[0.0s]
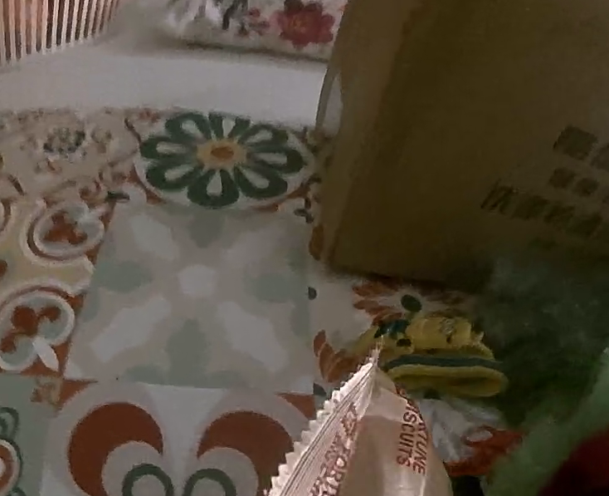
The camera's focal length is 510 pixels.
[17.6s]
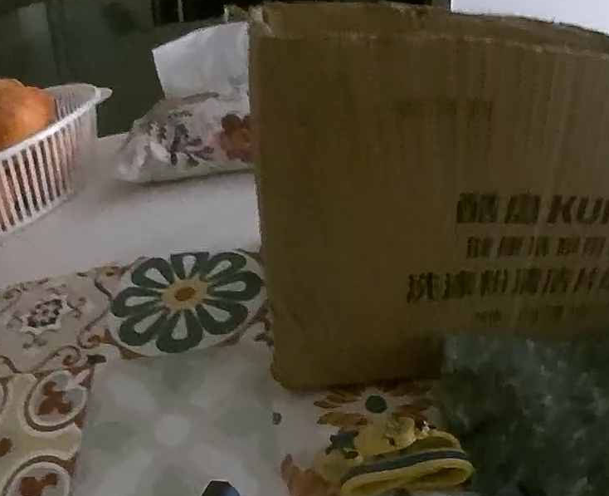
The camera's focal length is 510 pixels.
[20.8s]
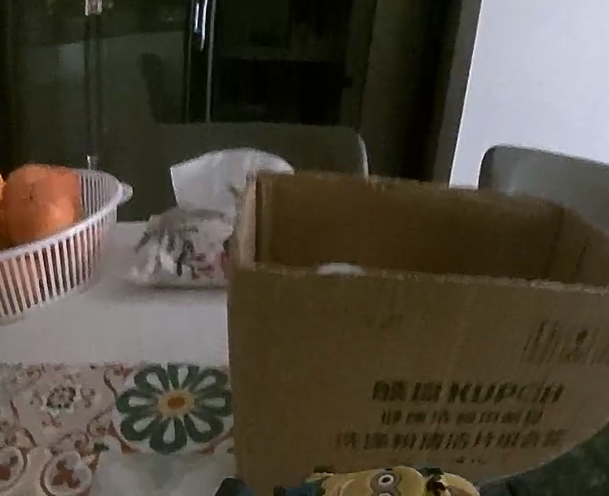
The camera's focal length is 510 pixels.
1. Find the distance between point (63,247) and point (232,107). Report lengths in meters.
1.226 m
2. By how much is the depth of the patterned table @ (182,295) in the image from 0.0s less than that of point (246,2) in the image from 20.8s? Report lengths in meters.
1.246 m
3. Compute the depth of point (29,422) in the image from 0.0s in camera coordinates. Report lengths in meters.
0.150 m
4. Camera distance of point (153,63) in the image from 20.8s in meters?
1.432 m
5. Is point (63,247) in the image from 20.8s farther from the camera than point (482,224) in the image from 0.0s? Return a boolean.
true
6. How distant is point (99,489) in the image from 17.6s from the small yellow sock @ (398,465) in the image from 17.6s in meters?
0.127 m
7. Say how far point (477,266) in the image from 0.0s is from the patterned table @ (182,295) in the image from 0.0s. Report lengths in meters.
0.126 m
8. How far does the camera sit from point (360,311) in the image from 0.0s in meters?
0.213 m
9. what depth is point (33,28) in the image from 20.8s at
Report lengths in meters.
1.350 m
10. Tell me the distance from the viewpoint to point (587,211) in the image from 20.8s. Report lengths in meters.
0.738 m
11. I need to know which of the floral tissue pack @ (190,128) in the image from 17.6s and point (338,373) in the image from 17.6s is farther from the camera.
the floral tissue pack @ (190,128) in the image from 17.6s
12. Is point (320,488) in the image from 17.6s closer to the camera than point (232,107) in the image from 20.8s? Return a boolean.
true
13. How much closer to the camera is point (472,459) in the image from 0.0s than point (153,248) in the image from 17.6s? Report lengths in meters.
0.174 m
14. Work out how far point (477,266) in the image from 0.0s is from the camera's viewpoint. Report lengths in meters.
0.216 m
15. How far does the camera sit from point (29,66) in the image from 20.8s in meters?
1.403 m
